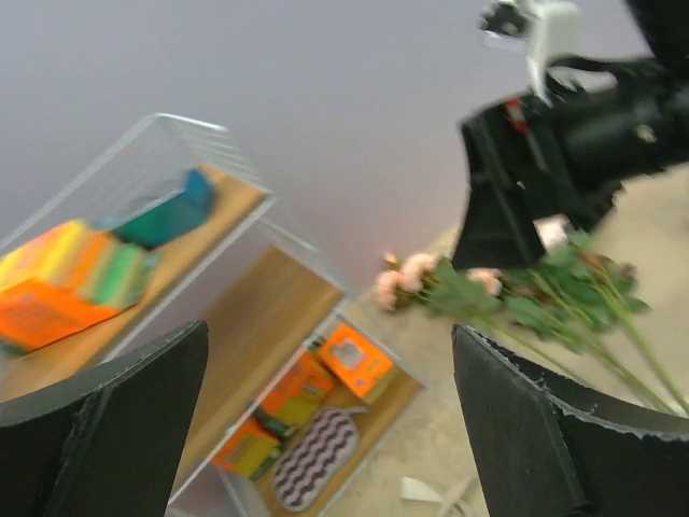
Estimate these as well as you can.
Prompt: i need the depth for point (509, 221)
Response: 0.251m

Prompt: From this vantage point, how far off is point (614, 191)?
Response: 0.254m

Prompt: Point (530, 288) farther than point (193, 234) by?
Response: 0.254m

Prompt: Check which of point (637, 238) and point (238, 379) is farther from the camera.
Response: point (637, 238)

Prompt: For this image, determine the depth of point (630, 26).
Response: 0.743m

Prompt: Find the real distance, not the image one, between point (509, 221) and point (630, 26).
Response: 0.750m

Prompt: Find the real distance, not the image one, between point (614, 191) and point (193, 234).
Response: 0.336m

